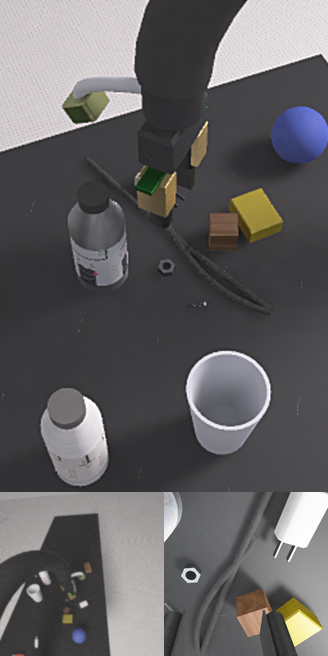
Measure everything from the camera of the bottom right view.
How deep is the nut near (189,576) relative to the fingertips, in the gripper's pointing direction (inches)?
2.9 in

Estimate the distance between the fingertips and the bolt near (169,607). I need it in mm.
110 mm

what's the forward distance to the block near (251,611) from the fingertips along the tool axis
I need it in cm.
4.9 cm

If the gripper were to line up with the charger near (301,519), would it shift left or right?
Right

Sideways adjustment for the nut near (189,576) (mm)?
35 mm left

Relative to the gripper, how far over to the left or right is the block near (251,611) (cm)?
2.4 cm right

